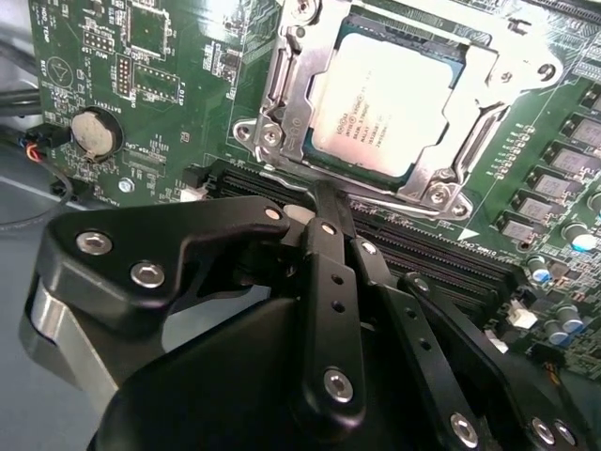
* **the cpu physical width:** 1.8 inches
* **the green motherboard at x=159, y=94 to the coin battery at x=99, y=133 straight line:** 1.4 inches
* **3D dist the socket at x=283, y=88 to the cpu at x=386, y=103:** 1.5 inches
